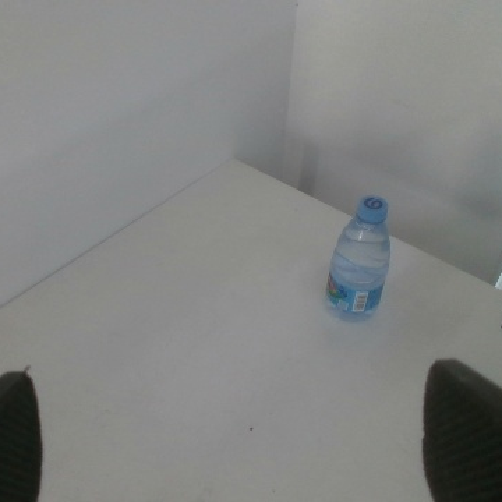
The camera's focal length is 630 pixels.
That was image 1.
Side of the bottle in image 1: right.
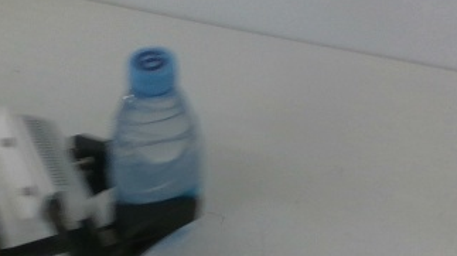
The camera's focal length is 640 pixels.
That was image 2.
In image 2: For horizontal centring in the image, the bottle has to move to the right.
